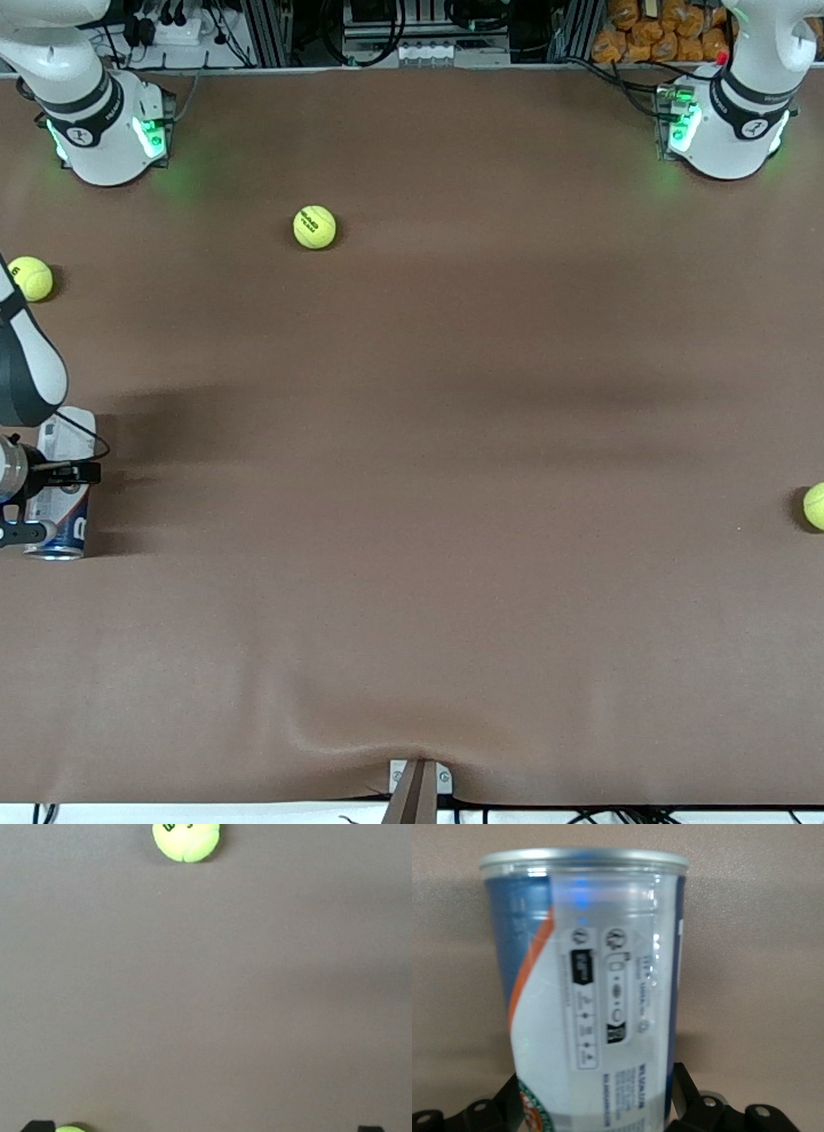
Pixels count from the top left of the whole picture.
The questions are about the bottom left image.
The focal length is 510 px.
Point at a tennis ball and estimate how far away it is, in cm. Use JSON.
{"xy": [186, 828], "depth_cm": 50.1}
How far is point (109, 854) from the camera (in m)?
0.571
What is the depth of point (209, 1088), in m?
0.631
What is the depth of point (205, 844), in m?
0.512
